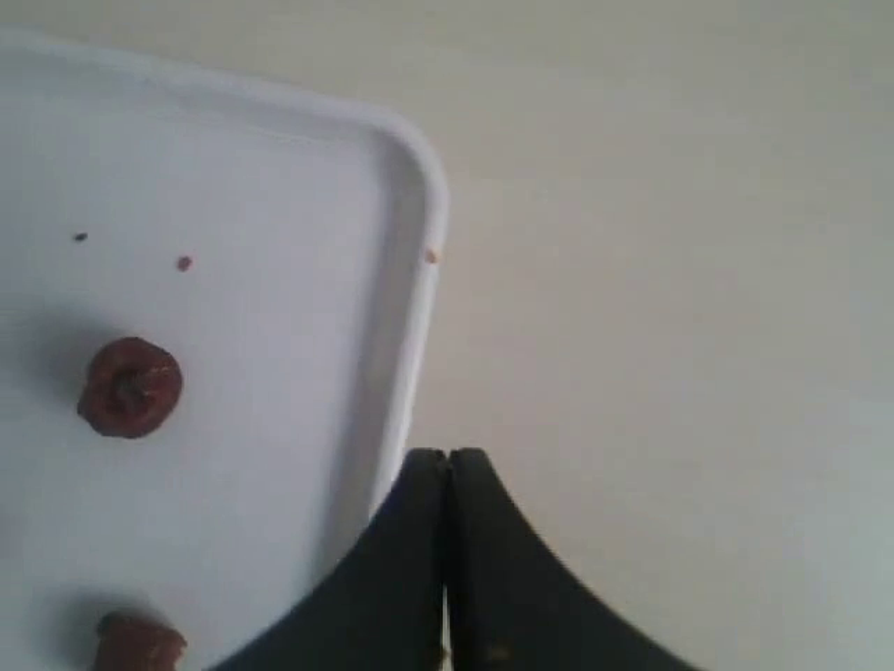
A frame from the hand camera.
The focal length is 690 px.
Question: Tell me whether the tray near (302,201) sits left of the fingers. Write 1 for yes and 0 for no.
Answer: 1

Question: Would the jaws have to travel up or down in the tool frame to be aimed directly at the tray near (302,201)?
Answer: up

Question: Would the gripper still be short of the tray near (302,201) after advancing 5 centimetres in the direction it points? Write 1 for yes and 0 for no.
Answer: 1

